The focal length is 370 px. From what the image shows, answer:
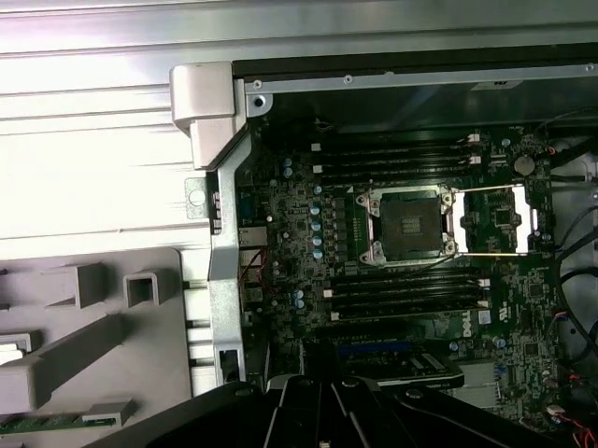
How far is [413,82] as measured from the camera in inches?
8.08

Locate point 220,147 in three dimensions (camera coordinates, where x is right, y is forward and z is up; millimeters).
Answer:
(-43, 204, 46)

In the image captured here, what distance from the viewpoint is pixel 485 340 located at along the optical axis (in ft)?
1.185

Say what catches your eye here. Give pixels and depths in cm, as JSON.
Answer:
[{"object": "green motherboard", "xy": [299, 215], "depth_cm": 35.4}, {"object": "socket", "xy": [407, 225], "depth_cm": 35.5}]

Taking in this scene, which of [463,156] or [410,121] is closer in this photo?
[410,121]

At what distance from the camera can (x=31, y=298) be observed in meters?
0.361

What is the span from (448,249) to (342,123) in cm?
15.6

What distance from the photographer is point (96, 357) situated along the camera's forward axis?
317mm

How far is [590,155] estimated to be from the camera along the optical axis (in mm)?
374

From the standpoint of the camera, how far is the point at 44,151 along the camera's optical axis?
0.365 meters

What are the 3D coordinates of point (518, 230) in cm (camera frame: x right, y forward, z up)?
(18.9, 31.4, 0.1)

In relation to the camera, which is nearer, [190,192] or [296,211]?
[190,192]

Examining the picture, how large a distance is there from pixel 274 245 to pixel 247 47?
0.652 feet

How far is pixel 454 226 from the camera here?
0.350 metres

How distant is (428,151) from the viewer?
1.161 feet

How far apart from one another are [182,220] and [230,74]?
7.90 inches

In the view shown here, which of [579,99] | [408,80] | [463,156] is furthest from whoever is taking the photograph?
[463,156]

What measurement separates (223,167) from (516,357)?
339 mm
